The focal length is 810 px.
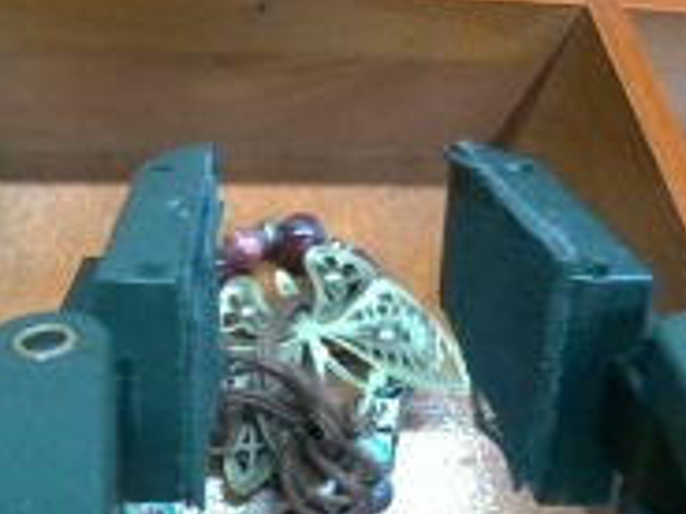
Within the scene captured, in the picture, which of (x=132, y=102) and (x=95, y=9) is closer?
(x=95, y=9)

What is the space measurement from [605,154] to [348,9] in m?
0.052

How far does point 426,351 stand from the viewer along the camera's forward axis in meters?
0.152

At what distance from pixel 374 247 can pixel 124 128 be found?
0.057 m

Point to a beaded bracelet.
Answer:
(337, 337)

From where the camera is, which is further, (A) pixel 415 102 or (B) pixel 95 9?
(A) pixel 415 102

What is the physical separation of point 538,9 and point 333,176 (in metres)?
0.054

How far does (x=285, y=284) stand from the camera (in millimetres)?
151

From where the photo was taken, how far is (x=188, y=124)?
0.525 feet

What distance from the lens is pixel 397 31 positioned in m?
0.148

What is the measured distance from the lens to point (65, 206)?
6.17 inches

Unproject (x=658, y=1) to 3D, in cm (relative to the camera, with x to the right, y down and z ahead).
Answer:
(5.9, -4.8, 15.6)

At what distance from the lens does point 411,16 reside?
0.477ft

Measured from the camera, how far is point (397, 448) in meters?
0.151

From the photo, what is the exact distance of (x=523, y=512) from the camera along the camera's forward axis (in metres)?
0.153

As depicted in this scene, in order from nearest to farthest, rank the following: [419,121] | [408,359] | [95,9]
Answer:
[95,9]
[408,359]
[419,121]

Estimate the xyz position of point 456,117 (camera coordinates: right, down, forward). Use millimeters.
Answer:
(24, -30, 174)

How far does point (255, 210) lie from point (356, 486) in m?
0.063
